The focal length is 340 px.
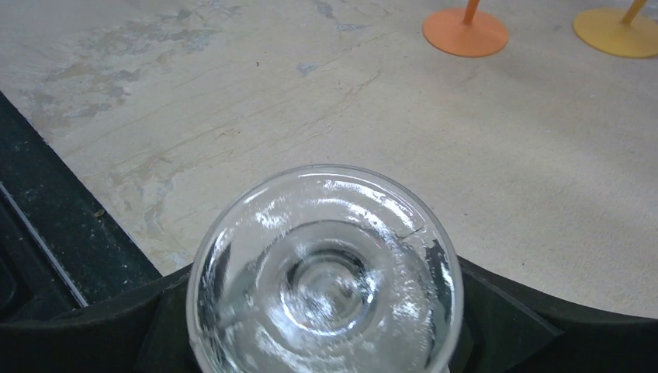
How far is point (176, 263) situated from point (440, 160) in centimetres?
17.3

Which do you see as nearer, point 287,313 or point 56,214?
point 287,313

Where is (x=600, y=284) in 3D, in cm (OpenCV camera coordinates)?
(13.9, 4.8, 17.4)

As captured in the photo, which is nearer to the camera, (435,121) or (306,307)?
(306,307)

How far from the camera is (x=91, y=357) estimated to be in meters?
0.062

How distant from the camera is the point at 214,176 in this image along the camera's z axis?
221mm

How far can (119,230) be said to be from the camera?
20.8cm

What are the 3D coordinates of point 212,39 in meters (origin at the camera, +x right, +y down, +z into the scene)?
(-0.113, -0.140, 0.308)

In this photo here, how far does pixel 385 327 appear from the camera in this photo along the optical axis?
6.9 cm

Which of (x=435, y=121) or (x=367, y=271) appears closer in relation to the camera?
(x=367, y=271)

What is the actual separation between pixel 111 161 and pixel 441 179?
223 millimetres

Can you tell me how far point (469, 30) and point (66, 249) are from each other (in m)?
0.351

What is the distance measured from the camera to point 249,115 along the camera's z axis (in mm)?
251

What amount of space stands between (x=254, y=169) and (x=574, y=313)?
0.188 m

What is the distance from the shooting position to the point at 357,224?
77 millimetres

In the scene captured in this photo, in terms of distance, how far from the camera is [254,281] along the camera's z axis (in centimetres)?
7.3

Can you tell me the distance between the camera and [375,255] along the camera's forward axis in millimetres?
75
